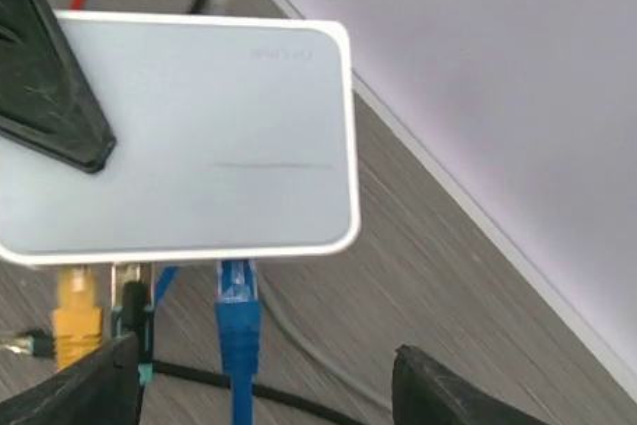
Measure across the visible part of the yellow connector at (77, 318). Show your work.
Actual size ~ 1.4 cm
Edge pixels: (52, 318), (102, 318)
Size in the image = 102 - 52 = 50 px
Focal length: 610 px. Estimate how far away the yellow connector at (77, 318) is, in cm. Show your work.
Distance from the camera = focal length * actual size / size in the image = 610 * 1.4 / 50 = 17.1 cm
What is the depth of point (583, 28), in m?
0.322
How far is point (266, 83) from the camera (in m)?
0.173
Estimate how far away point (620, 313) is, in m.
0.394
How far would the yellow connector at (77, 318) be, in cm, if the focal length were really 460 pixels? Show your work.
Distance from the camera = focal length * actual size / size in the image = 460 * 1.4 / 50 = 12.9 cm
